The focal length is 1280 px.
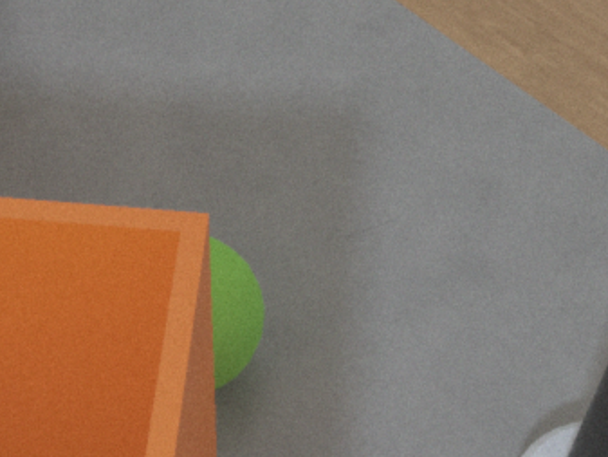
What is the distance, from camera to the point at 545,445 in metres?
0.59

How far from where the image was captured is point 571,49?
2053mm

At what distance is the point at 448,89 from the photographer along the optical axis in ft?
2.53

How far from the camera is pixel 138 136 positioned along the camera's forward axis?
0.74 meters

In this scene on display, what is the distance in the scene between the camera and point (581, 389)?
64.6 centimetres

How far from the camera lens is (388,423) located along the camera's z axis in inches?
24.79

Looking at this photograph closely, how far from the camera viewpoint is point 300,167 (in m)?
0.73
